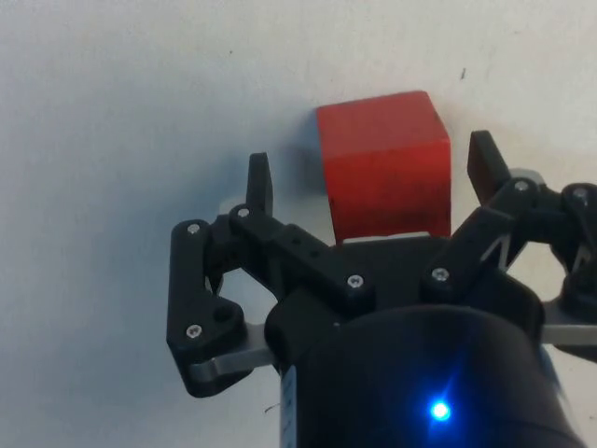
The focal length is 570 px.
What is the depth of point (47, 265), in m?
0.317
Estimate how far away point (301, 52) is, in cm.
25.0
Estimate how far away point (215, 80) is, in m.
0.257
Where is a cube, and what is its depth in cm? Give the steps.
Pixel: (384, 166)
Edges: (323, 176), (450, 161)
Apparent size = √((450 − 323)² + (176 − 161)²) = 128 px
Real size ≈ 4.9 cm
Depth = focal length × real size ÷ apparent size = 570 × 4.9 ÷ 128 = 21.8 cm
